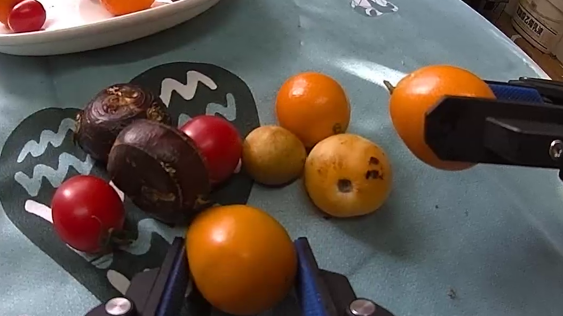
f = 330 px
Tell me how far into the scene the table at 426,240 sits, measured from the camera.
137 millimetres
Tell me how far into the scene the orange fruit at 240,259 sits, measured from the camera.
97 millimetres
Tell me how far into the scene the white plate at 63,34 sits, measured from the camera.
154 millimetres
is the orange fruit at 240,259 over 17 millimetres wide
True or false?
true
